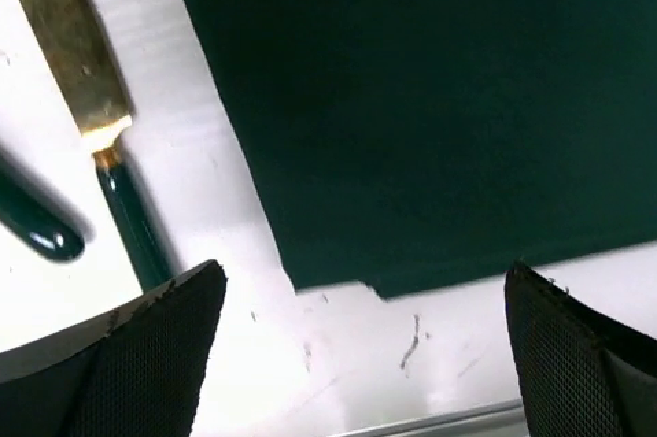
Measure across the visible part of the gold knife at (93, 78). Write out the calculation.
Physical span ≈ 1.7 cm
Endpoints: (62, 92), (117, 69)
Span in the image = √((117 - 62)² + (92 - 69)²) = 60 px
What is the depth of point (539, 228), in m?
0.206
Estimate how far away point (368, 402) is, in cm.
28.6
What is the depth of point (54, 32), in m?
0.144
